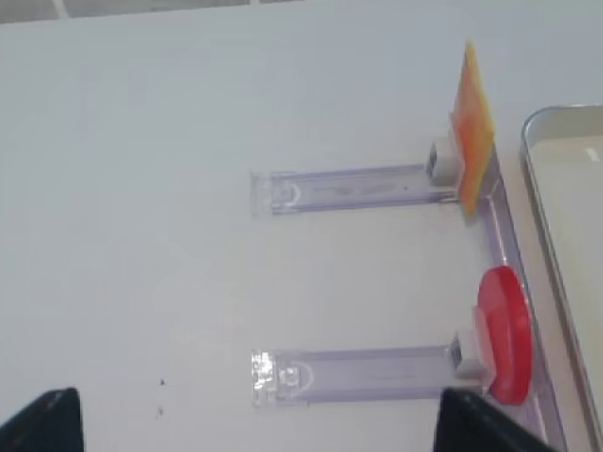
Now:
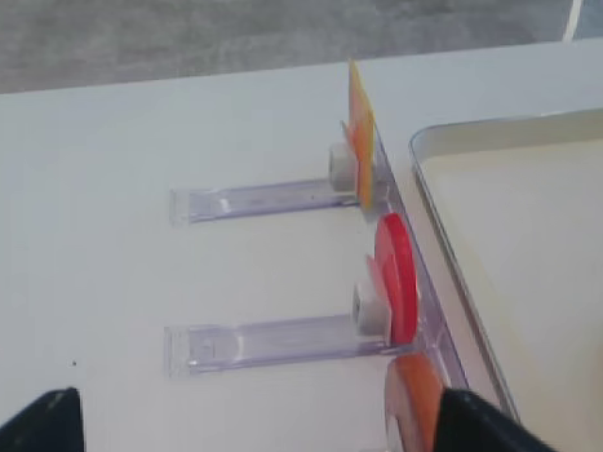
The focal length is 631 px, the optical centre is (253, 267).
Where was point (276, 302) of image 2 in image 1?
[366, 325]
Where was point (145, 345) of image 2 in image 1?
[231, 367]
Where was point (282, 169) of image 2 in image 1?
[372, 148]
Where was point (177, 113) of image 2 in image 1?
[253, 59]
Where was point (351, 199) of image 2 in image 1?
[451, 197]
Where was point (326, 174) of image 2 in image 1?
[422, 163]
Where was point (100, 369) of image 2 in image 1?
[187, 392]
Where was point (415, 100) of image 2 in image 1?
[528, 54]
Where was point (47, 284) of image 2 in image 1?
[127, 284]
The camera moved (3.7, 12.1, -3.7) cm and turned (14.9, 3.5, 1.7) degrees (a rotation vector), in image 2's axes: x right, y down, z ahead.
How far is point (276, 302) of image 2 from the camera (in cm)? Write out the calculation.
In image 1: (366, 325)
Lens distortion: small
Corrected for the turn = (366, 325) rotated by (-14.9, -3.5, -1.7) degrees = (336, 494)
Disparity in y = 494 - 302 = 192 px
Pixels from centre = 494 - 267 = 227 px
Depth = (focal length * move down - pixels from centre * move ahead) / disparity = (631 * 12.1 - 227 * (-3.7)) / 192 = (7635.1 - (-839.9)) / 192 = 8475 / 192 = 44.1 cm
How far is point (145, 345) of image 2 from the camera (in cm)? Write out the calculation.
In image 1: (231, 367)
Lens distortion: small
Corrected for the turn = (231, 367) rotated by (-14.9, -3.5, -1.7) degrees = (195, 549)
Disparity in y = 549 - 345 = 204 px
Pixels from centre = 549 - 267 = 282 px
Depth = (focal length * move down - pixels from centre * move ahead) / disparity = (631 * 12.1 - 282 * (-3.7)) / 204 = (7635.1 - (-1043.4)) / 204 = 8678.5 / 204 = 42.5 cm
